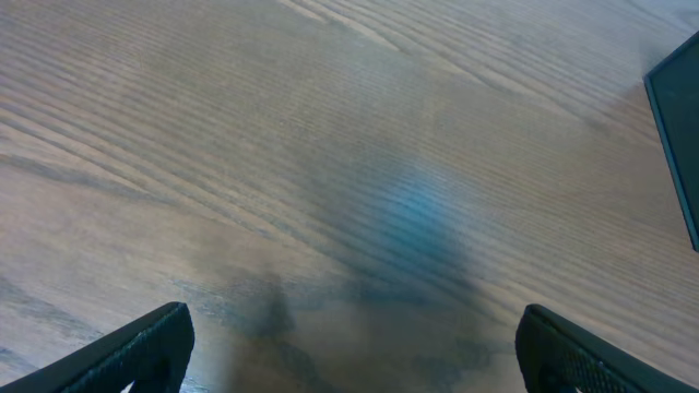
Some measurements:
**Question:** Which is closer to the camera if you compare point (342,263) and point (454,45)?
A: point (454,45)
B: point (342,263)
**Answer:** B: point (342,263)

**Question:** How far is point (92,27) from me, looking through this camera?
A: 0.105 m
B: 0.502 m
C: 0.229 m
D: 1.099 m
**Answer:** C: 0.229 m

**Question:** What's the z-distance of point (389,294) from the camera?
A: 0.323 m
B: 0.186 m
**Answer:** B: 0.186 m

**Question:** Tell me how far it is between point (252,127) and point (342,263).
A: 0.100 m
B: 0.054 m
**Answer:** A: 0.100 m

**Question:** Does the camera see point (215,325) at a greater distance than point (252,127)?
A: No
B: Yes
**Answer:** A: No

**Question:** is point (281,153) further away than 0.53 m from cam
A: Yes
B: No
**Answer:** B: No

**Question:** Taking depth into account, what's the distance between point (281,153) and point (389,294)?
A: 0.103 m
B: 0.032 m
C: 0.182 m
D: 0.058 m
**Answer:** A: 0.103 m

**Question:** I need the actual distance from point (215,325) to point (92,27), not the on-screen one.
A: 0.145 m
B: 0.211 m
**Answer:** B: 0.211 m

